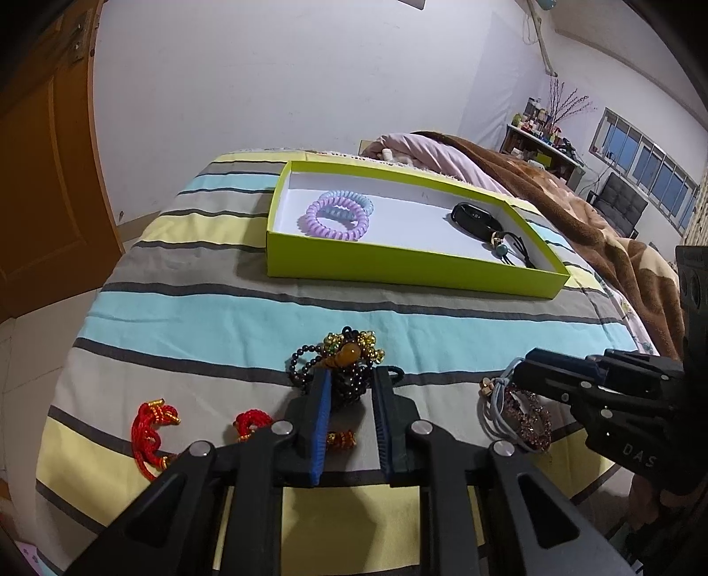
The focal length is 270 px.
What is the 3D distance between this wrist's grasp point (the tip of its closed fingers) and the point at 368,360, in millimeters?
14

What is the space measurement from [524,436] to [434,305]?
0.355ft

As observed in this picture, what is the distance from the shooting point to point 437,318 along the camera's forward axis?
0.582 ft

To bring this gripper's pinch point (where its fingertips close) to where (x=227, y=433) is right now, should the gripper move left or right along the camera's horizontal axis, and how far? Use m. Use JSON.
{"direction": "left", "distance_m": 0.056}

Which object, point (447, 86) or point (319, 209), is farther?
point (447, 86)

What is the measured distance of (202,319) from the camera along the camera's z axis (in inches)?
5.59

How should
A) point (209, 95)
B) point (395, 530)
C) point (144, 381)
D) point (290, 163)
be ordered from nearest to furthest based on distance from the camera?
point (395, 530) → point (144, 381) → point (290, 163) → point (209, 95)

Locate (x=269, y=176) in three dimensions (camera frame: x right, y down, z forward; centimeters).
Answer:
(-9.5, -15.1, 28.7)

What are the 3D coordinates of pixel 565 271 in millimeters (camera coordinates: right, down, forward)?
(220, -34, 212)

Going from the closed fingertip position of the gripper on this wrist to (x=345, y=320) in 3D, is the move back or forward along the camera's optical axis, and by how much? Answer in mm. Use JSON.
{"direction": "forward", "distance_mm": 32}

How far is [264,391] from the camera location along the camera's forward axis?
0.406 ft

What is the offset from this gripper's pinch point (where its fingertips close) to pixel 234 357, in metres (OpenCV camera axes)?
(-0.060, -0.007, 0.001)

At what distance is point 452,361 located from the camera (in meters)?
0.16

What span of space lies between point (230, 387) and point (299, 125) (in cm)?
127.0

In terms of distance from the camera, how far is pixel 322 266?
0.564 feet

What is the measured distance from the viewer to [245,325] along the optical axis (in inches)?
5.72

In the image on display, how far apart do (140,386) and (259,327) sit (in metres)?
0.08

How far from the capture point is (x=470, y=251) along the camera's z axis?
0.24 metres

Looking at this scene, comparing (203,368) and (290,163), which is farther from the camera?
(290,163)

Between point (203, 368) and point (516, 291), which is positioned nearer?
point (203, 368)

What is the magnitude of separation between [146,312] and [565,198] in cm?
134.0

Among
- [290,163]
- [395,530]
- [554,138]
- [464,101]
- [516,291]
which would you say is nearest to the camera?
[395,530]

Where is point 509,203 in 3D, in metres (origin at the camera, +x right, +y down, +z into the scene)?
(0.281, -0.177, 0.395)

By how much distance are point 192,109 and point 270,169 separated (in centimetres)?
90.2

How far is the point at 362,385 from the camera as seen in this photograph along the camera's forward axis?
0.13 m

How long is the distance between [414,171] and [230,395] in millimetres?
399

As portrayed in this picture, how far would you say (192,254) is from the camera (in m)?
0.18
